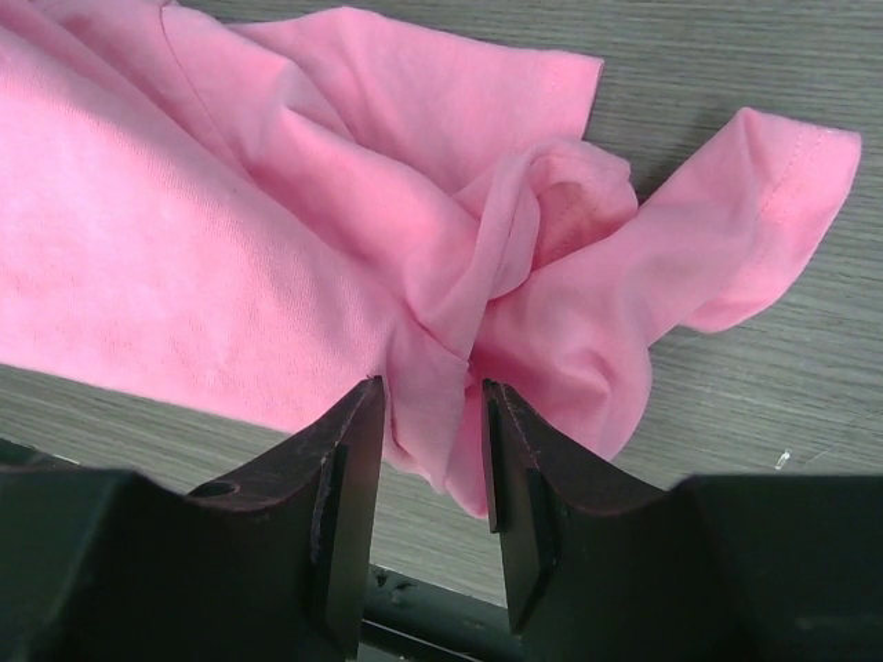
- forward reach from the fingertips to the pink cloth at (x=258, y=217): 3.8 cm.
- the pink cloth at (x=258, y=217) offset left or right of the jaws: 4.9 cm to the left.
